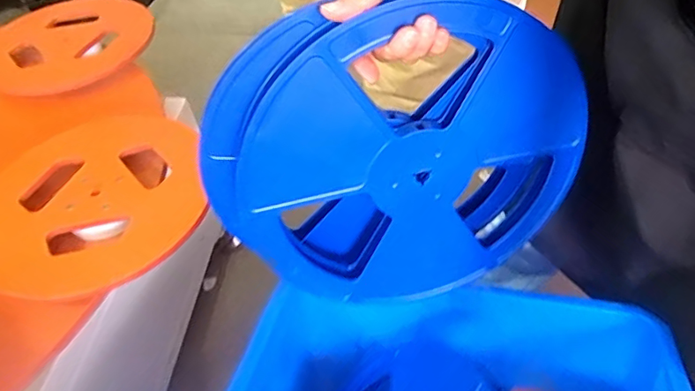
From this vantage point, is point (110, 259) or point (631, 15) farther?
point (110, 259)

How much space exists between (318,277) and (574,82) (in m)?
0.301

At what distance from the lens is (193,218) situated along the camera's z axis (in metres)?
0.589

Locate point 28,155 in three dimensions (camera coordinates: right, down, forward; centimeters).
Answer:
(-41.2, -5.3, 68.9)

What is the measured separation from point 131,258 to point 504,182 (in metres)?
0.400

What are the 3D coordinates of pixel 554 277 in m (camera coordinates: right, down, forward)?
(0.350, 0.138, 0.854)

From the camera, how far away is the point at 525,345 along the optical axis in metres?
0.709

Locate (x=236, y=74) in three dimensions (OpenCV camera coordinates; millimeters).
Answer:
(-85, -94, 400)

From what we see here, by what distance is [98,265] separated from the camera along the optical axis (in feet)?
1.823

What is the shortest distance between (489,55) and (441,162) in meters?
0.105

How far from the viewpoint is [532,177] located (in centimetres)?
51.9

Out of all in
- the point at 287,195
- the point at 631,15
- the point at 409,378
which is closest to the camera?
the point at 631,15

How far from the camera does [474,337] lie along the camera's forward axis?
721 millimetres

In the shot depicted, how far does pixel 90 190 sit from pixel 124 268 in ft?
0.456

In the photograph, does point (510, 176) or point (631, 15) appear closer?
point (631, 15)

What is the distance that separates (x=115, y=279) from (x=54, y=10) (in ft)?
2.056

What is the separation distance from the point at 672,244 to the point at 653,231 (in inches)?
0.76

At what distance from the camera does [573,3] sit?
0.526 metres

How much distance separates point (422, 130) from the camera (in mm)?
441

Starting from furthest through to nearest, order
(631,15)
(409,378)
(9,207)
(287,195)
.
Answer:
1. (409,378)
2. (9,207)
3. (287,195)
4. (631,15)

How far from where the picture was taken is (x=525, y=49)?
41.1 centimetres

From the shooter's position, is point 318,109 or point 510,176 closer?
point 318,109

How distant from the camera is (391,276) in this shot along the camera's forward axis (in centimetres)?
54.0
